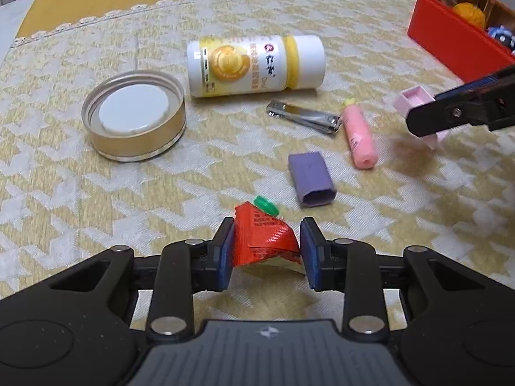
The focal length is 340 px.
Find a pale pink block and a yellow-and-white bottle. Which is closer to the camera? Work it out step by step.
Pale pink block: at (420, 93), depth: about 21.6 cm
Yellow-and-white bottle: at (254, 63), depth: about 24.8 cm
Comparison: 21.6 < 24.8
Answer: pale pink block
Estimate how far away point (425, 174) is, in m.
0.229
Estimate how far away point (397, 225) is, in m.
0.198
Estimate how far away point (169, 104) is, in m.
0.234
